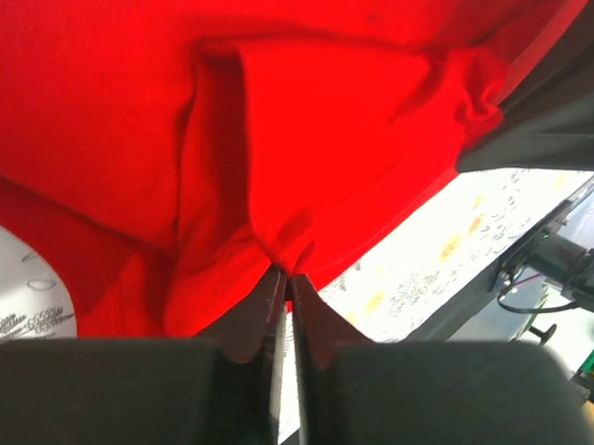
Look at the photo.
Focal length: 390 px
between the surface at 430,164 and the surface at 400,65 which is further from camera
surface at 430,164
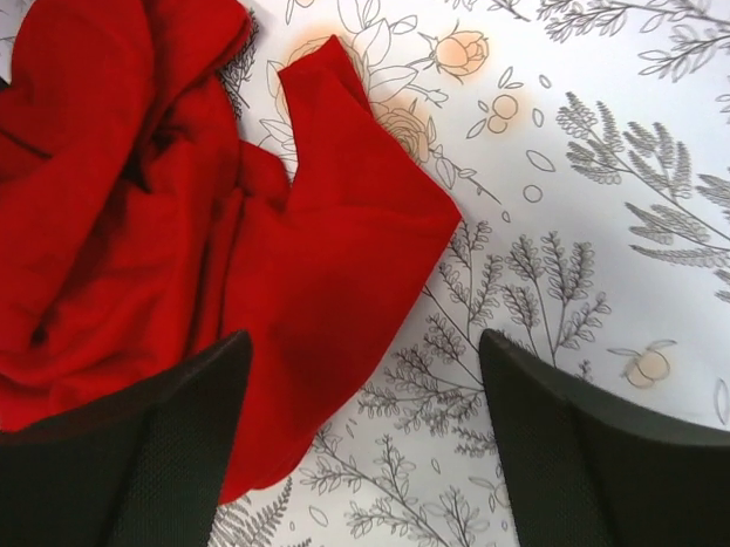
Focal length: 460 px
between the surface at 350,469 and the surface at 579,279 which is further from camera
surface at 350,469
